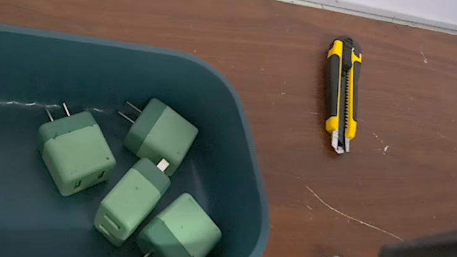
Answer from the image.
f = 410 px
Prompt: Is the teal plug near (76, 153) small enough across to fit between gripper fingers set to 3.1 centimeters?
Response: no

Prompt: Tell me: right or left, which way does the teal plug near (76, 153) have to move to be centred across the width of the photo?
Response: right

